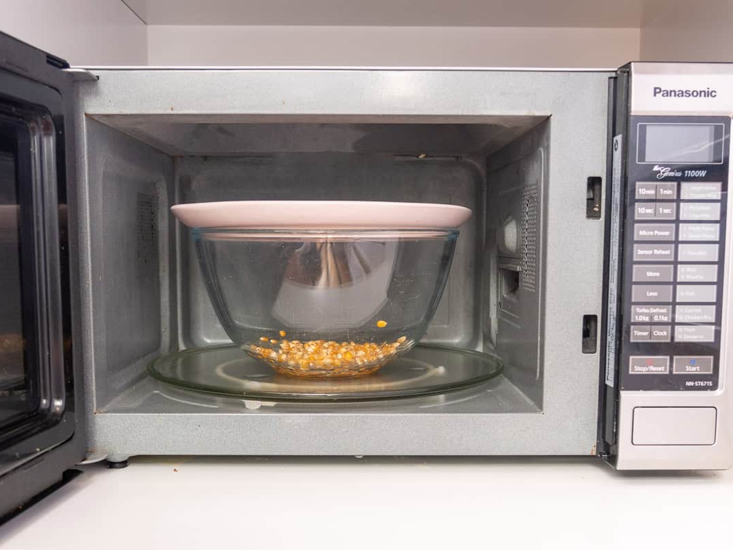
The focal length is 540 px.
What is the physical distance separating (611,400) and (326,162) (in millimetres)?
515

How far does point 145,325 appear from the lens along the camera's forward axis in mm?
712

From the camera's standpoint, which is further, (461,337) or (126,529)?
(461,337)

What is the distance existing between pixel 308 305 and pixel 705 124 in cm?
44

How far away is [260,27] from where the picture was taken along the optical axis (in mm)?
940

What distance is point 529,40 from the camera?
932 millimetres

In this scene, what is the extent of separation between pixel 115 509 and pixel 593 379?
0.45m

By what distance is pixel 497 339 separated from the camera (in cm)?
75

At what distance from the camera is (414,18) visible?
90 cm

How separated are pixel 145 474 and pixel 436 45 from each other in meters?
0.79

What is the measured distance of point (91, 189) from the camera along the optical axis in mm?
541

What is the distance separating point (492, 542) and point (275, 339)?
0.33 m

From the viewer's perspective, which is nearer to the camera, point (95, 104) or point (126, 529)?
point (126, 529)

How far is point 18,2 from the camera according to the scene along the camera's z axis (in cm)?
61

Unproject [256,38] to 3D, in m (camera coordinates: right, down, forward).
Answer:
(-0.19, -0.41, 0.94)

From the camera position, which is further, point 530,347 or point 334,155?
point 334,155

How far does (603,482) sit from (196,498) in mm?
382

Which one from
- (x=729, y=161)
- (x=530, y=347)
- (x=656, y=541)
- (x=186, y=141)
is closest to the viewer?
(x=656, y=541)

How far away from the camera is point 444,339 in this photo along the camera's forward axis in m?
0.84

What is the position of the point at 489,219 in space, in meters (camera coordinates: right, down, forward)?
(0.18, -0.08, 0.79)

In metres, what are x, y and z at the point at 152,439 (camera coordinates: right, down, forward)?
(-0.21, 0.16, 0.53)

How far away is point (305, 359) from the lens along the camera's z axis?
0.63m

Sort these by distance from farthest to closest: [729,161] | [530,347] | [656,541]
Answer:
[530,347] → [729,161] → [656,541]
